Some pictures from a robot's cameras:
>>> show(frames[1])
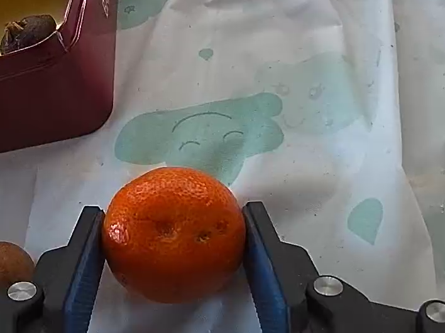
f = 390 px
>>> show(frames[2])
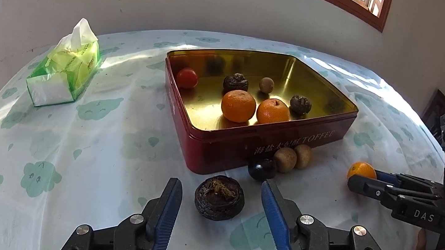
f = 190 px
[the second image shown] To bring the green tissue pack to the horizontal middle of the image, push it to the right.
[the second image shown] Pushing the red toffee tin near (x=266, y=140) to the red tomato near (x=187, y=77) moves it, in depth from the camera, farther
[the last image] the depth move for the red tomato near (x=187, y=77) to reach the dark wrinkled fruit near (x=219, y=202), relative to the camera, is closer
